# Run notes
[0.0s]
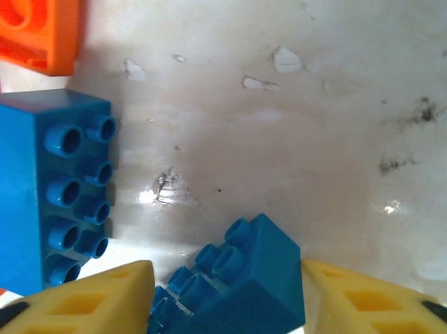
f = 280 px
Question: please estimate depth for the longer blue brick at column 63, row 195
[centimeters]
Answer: 7.8 centimeters.

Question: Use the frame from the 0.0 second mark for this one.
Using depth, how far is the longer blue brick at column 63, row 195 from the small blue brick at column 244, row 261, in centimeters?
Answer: 5.5 centimeters.

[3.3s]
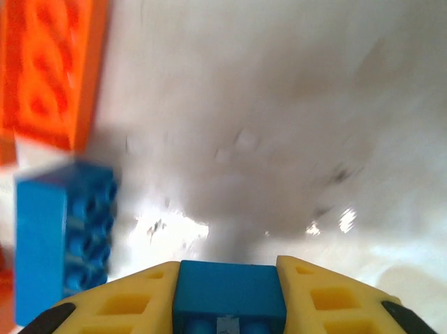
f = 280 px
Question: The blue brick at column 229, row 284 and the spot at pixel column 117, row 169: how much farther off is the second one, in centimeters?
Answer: 4.3 centimeters.

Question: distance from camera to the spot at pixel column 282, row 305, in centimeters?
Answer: 7.0 centimeters.

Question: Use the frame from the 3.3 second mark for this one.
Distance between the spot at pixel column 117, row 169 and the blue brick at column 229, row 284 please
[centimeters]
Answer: 7.3 centimeters.

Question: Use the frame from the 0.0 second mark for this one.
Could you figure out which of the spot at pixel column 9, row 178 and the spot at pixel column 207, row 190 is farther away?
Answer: The spot at pixel column 207, row 190.

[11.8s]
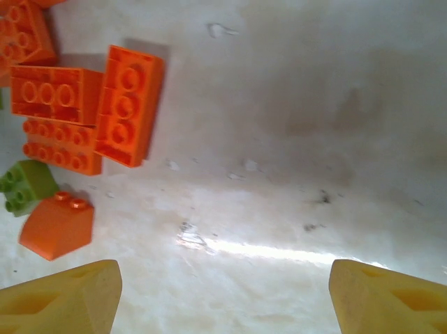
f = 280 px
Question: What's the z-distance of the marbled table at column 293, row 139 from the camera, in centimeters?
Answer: 13.5 centimeters.

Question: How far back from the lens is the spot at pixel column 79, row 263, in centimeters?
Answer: 20.9 centimeters.

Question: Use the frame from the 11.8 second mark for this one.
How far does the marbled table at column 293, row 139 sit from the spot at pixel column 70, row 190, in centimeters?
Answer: 16.4 centimeters.

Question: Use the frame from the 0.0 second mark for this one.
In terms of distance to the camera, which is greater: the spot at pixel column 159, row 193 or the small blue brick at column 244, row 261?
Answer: The spot at pixel column 159, row 193.

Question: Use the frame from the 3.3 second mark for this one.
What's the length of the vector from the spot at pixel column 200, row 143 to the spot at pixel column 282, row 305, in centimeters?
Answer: 6.8 centimeters.

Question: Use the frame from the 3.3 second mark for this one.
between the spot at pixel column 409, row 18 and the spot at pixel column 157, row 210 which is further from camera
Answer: The spot at pixel column 157, row 210.

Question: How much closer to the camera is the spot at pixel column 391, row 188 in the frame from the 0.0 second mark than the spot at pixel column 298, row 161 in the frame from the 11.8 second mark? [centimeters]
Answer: 5.3 centimeters.

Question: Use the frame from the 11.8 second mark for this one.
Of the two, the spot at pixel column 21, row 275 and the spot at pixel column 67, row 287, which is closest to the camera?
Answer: The spot at pixel column 67, row 287.

